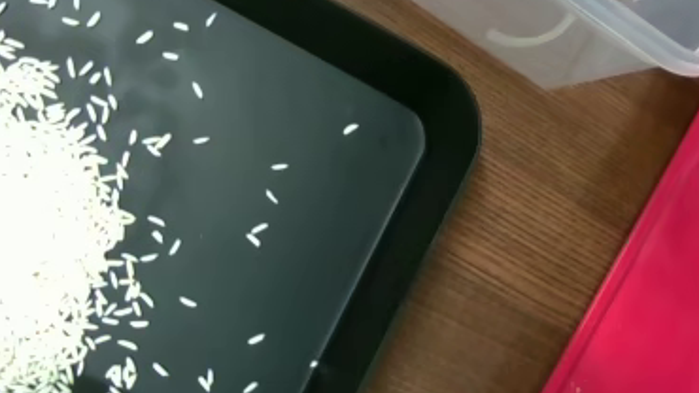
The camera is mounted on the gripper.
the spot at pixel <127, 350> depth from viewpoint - 23 centimeters
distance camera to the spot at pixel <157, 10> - 24 centimeters
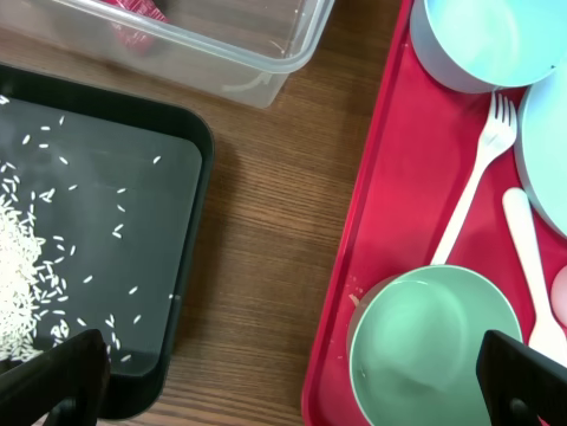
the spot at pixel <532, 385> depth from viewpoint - 7 centimeters
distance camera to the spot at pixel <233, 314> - 27 centimeters
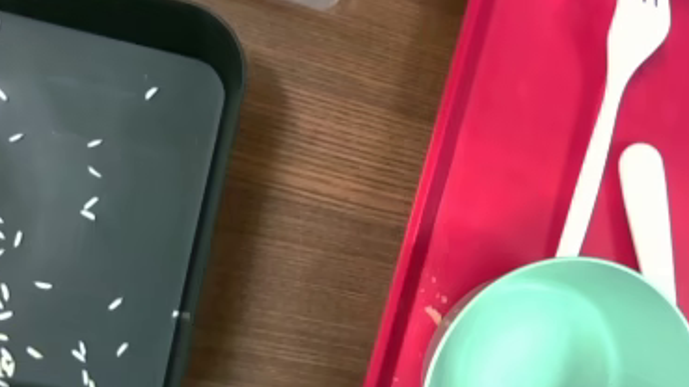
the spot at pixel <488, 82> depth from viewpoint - 28 centimeters
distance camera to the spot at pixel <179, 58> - 26 centimeters
